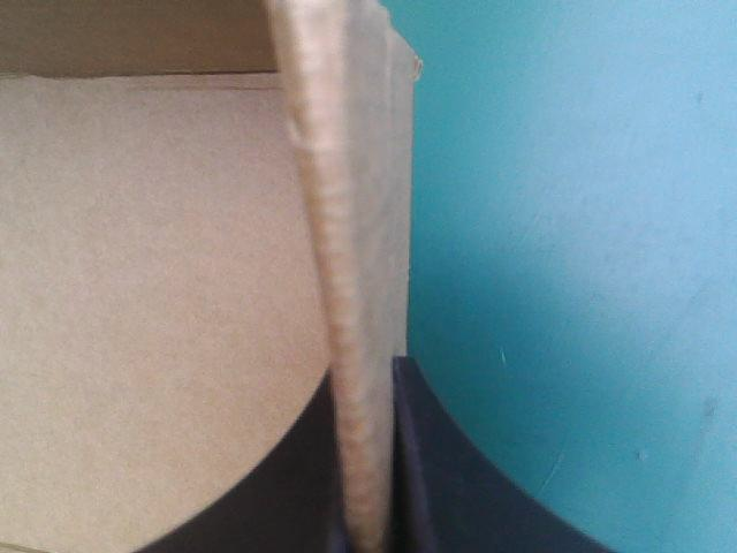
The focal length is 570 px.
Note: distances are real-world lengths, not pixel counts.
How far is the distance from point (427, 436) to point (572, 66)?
0.283 m

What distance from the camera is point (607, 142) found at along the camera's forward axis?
30.3 cm

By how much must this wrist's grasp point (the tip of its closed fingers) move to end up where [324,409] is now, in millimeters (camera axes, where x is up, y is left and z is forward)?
(6, 9, -28)

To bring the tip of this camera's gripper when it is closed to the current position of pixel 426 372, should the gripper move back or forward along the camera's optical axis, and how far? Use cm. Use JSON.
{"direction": "forward", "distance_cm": 20.0}

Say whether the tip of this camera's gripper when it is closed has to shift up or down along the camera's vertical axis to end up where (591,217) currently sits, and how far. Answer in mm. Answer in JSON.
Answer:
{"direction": "up", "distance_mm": 49}

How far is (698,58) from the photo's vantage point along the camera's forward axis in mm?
292

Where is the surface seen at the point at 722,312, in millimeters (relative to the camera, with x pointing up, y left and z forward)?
(-30, -169, 273)

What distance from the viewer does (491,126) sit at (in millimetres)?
329

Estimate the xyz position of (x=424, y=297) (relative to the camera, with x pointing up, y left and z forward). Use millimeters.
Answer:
(-28, -33, 329)

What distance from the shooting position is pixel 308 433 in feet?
0.286

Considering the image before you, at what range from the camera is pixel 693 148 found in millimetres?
287

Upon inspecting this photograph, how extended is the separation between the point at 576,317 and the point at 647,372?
4.1cm

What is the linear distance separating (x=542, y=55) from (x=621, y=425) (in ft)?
0.662

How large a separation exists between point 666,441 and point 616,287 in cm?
7.6

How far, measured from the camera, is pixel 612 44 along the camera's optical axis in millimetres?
310

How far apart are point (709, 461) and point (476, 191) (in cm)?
17.4

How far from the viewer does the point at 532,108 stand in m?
0.321

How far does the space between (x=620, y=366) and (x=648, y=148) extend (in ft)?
0.370

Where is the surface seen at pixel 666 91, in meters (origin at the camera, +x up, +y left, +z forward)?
(0.082, -0.154, 0.296)

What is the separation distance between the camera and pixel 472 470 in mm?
78

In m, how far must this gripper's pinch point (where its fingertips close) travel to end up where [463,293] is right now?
0.205

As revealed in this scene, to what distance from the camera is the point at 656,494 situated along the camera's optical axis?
273 millimetres
